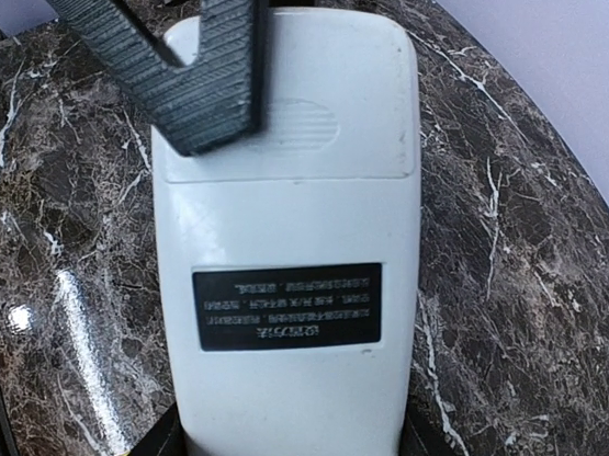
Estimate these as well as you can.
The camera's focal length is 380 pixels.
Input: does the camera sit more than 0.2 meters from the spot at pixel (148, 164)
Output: Yes.
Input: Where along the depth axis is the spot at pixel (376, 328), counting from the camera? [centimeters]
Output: Depth: 7.1 centimeters.
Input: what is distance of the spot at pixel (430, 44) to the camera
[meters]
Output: 0.476 meters.
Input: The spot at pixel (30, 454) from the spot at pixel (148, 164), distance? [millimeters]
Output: I get 275 millimeters.
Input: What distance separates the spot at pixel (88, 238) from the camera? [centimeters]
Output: I'd say 28.6 centimeters.
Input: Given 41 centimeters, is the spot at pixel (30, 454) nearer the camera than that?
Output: Yes.
